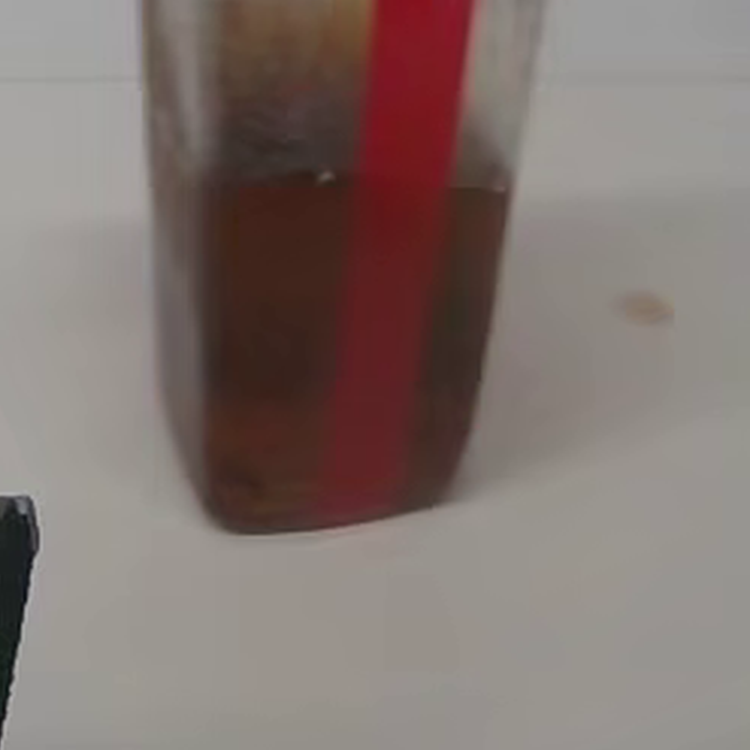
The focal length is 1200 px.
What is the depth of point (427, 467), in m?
0.180
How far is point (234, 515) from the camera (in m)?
0.178
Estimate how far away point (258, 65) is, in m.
0.138
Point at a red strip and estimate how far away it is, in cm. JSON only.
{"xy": [379, 331], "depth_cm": 16.2}
